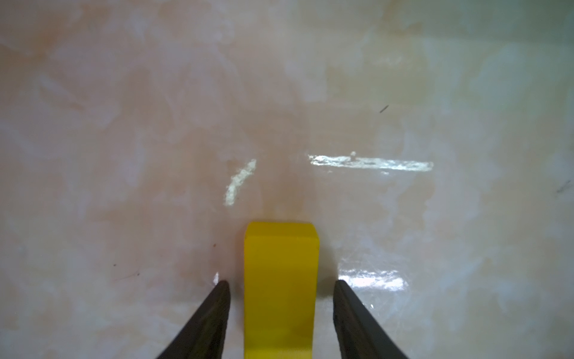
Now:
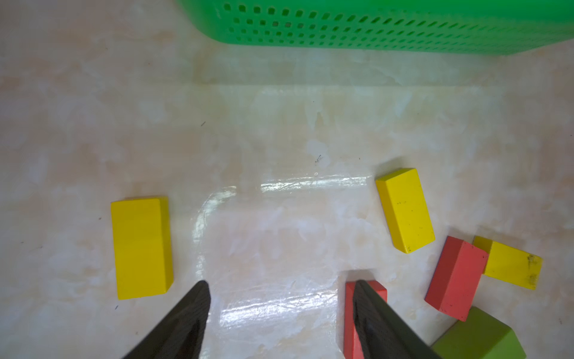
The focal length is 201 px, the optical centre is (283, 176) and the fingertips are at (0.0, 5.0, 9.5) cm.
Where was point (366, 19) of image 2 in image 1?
out of view
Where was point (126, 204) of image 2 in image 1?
[273, 240]
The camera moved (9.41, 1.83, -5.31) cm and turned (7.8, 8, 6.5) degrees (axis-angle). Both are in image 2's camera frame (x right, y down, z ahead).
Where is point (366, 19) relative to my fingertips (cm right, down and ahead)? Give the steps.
Match in image 1: out of view, so can't triangulate
Estimated depth ≈ 11.6 cm
Right of the camera ≈ 4.8 cm
Down from the camera ≈ -8.5 cm
From the fingertips = (right, down, depth) − fingertips = (4.8, -8.5, 11.6) − (0.0, 5.0, 9.5) = (4.8, -13.5, 2.1) cm
Would closing now pinch that exact spot? no
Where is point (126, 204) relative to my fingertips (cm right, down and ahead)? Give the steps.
Match in image 1: (273, 240)
Lens distortion: small
Without the rotation = (273, 240) rotated by (-7.8, -8, -6.5) degrees = (253, 275)
Shift in x = 253 − 126 = 127 px
Pixels from centre = 253 − 283 = -30 px
Depth = (focal length × move right − pixels from centre × move ahead) / shift = (201 × 9.41 − (-30) × (-5.31)) / 127 = (1891.41 − 159.3) / 127 = 1732.11 / 127 = 13.6 cm
Right of the camera = (x − centre x) × depth / focal length = (126 − 283) × 13.6 / 201 = -10.6 cm
Down from the camera = (y − centre y) × depth / focal length = (204 − 176) × 13.6 / 201 = 1.9 cm
From the fingertips = (right, down, depth) − fingertips = (-10.6, 1.9, 13.6) − (0.0, 5.0, 9.5) = (-10.6, -3.1, 4.1) cm
Would closing now pinch that exact spot? no
